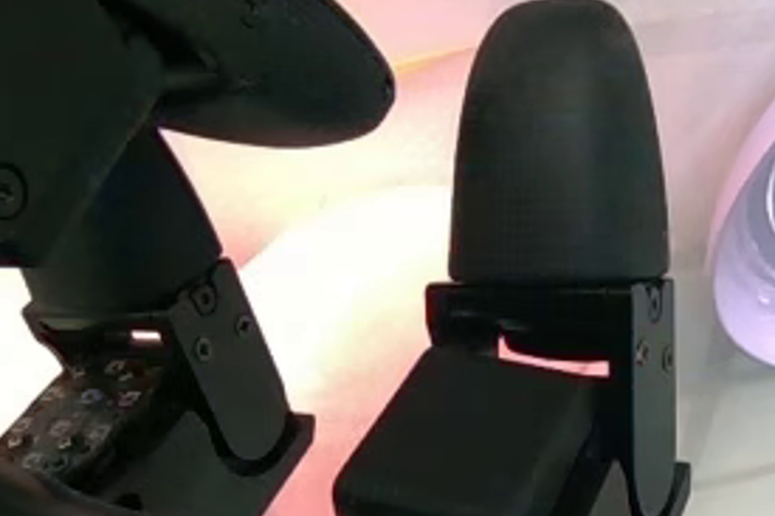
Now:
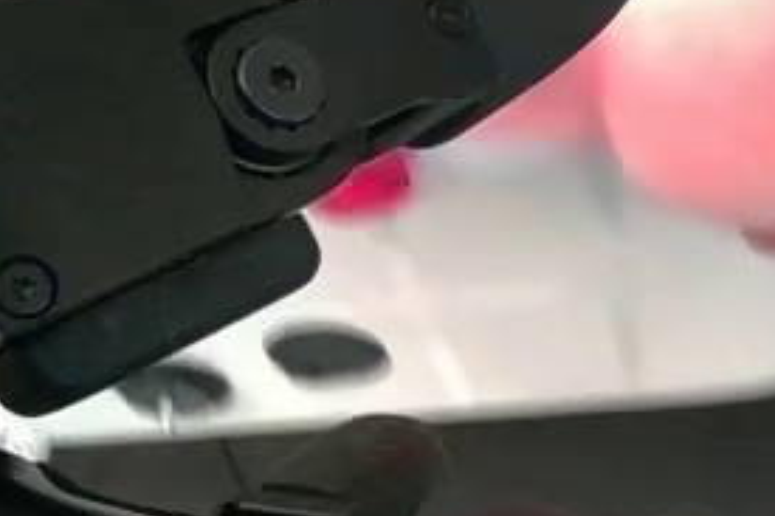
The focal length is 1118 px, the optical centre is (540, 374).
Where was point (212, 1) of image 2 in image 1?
on the gripper
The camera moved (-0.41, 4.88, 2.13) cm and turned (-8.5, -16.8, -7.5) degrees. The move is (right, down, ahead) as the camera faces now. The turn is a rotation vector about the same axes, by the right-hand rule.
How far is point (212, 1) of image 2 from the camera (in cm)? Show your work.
Same point in image 1: it moves with the camera, so can't triangulate
Depth ≈ 8.2 cm
